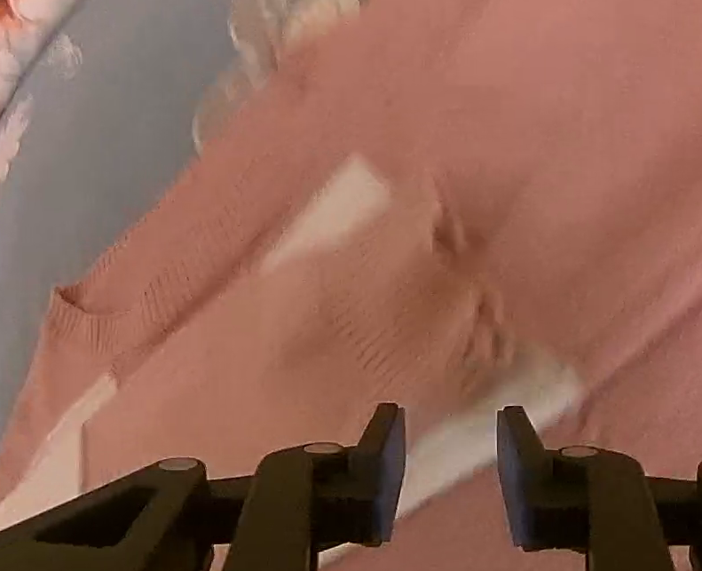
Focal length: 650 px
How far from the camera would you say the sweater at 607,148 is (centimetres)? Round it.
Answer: I'd say 17 cm.
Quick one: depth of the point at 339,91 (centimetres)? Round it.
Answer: About 27 cm.
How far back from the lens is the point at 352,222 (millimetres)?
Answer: The camera is 229 mm from the point at 352,222.
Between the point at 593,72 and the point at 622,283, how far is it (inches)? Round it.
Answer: About 3 in.
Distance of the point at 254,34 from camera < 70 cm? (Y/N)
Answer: Y.
